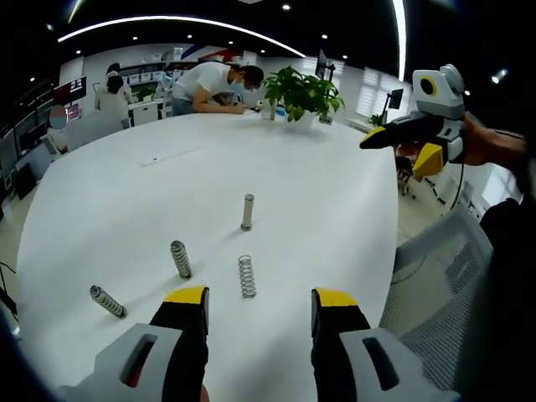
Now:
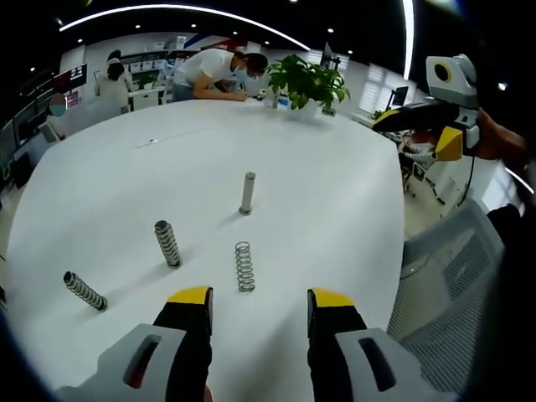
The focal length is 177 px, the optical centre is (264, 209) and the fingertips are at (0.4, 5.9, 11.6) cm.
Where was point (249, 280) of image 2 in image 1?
[251, 288]
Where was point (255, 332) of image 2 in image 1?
[258, 334]
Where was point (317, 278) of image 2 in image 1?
[316, 283]
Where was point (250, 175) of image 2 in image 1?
[249, 197]
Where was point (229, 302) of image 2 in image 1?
[234, 307]
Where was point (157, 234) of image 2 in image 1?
[173, 252]
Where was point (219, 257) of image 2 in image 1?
[224, 269]
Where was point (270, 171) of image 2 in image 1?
[270, 186]
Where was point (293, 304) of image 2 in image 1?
[294, 308]
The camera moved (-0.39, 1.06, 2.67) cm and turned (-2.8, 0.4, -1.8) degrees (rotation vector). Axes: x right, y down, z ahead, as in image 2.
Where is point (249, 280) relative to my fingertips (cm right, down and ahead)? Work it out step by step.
Match in image 1: (251, 288)
Lens distortion: small
With the camera's turn undone = (251, 288) rotated by (2.8, -0.4, 1.8) degrees = (248, 277)
Disparity in y = 277 − 280 = -3 px, too small to triangulate
Estimated depth ≈ 16.2 cm
Right of the camera ≈ -1.4 cm
Down from the camera ≈ 6.9 cm
From the fingertips = (right, down, depth) − fingertips = (-1.4, 6.9, 16.2) − (0.4, 5.9, 11.6) = (-1.8, 1.0, 4.6) cm
Between the fingers? no
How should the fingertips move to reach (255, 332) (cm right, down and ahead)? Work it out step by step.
Match in image 1: (258, 334)
Lens distortion: too large to triangulate
Estimated depth ≈ 12.6 cm
Right of the camera ≈ -0.7 cm
Down from the camera ≈ 10.6 cm
From the fingertips = (right, down, depth) − fingertips = (-0.7, 10.6, 12.6) − (0.4, 5.9, 11.6) = (-1.1, 4.7, 1.0) cm
Between the fingers? no
